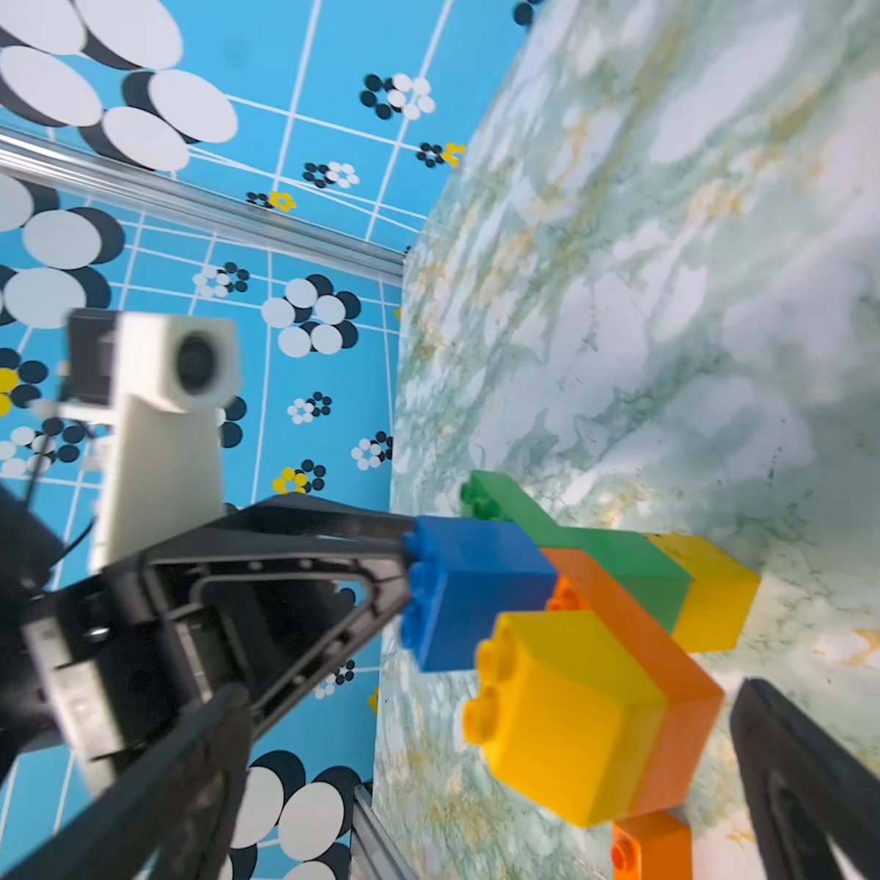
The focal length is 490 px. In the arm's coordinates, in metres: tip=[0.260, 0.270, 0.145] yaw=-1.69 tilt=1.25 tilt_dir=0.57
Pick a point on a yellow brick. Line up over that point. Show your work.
Yellow brick: pixel (562, 722)
Going straight down, the gripper lands at: (593, 703)
Gap right in the picture ~ -0.006 m
Gap up in the picture ~ -0.004 m
Picture right, in the arm's axes = (cos(yaw), sin(yaw)) = (cos(-1.69), sin(-1.69)) = (-0.119, -0.993)
Picture up, in the arm's axes = (-sin(yaw), cos(yaw)) = (0.993, -0.119)
Move = gap right * picture right + gap up * picture up = -0.006 * (-0.119, -0.993) + (-0.004) * (0.993, -0.119) = (-0.003, 0.006) m
New position = tip + move = (0.260, 0.270) + (-0.003, 0.006) = (0.257, 0.276) m
Length of the move = sqrt((-0.003)**2 + 0.006**2) = 0.007 m
Lined up already (within 0.02 m)? 0.007 < 0.02, so yes
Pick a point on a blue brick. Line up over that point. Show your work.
Blue brick: pixel (478, 573)
Going straight down, the gripper lands at: (593, 703)
Gap right in the picture ~ -0.030 m
Gap up in the picture ~ 0.028 m
Picture right, in the arm's axes = (cos(yaw), sin(yaw)) = (cos(-1.69), sin(-1.69)) = (-0.119, -0.993)
Picture up, in the arm's axes = (-sin(yaw), cos(yaw)) = (0.993, -0.119)
Move = gap right * picture right + gap up * picture up = -0.030 * (-0.119, -0.993) + 0.028 * (0.993, -0.119) = (0.031, 0.026) m
New position = tip + move = (0.260, 0.270) + (0.031, 0.026) = (0.291, 0.296) m
Length of the move = sqrt(0.031**2 + 0.026**2) = 0.040 m
Lined up already (within 0.02 m)? 0.040 >= 0.02, so no
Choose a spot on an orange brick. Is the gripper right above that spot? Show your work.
Orange brick: pixel (650, 838)
Going straight down, the gripper lands at: (593, 703)
Gap right in the picture ~ -0.084 m (measured parallel to the ground, though from here the point appears right of the landing spot)
Gap up in the picture ~ -0.058 m
Picture right, in the arm's axes = (cos(yaw), sin(yaw)) = (cos(-1.69), sin(-1.69)) = (-0.119, -0.993)
Picture up, in the arm's axes = (-sin(yaw), cos(yaw)) = (0.993, -0.119)
Move = gap right * picture right + gap up * picture up = -0.084 * (-0.119, -0.993) + (-0.058) * (0.993, -0.119) = (-0.048, 0.090) m
New position = tip + move = (0.260, 0.270) + (-0.048, 0.090) = (0.212, 0.360) m
Length of the move = sqrt((-0.048)**2 + 0.090**2) = 0.102 m
Lined up (within 0.02 m)? 0.102 >= 0.02, so no
